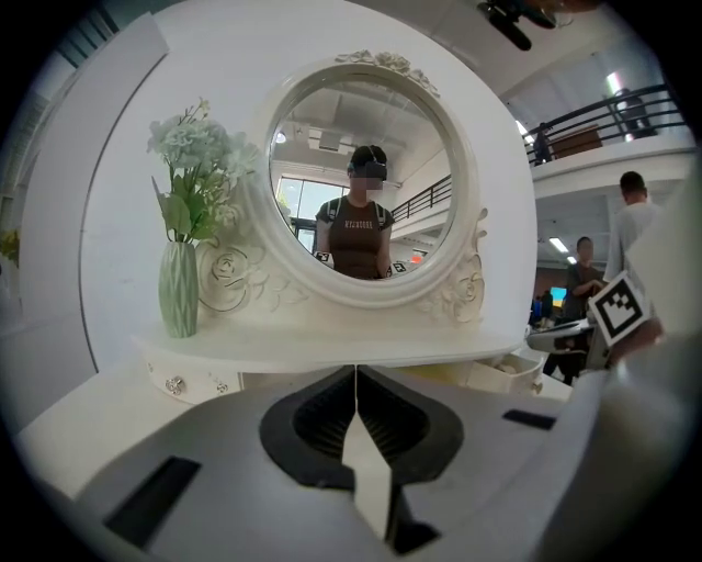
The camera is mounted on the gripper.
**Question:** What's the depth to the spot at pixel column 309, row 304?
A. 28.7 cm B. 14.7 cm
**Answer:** A. 28.7 cm

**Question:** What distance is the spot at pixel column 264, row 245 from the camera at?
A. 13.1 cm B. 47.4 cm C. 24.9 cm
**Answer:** C. 24.9 cm

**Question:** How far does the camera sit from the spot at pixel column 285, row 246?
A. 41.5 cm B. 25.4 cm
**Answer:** B. 25.4 cm

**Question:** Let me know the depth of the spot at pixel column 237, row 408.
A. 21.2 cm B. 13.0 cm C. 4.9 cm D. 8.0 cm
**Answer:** C. 4.9 cm

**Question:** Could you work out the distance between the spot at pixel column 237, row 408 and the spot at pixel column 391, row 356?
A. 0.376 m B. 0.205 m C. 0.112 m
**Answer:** B. 0.205 m

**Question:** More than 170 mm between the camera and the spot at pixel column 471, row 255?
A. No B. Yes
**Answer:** B. Yes

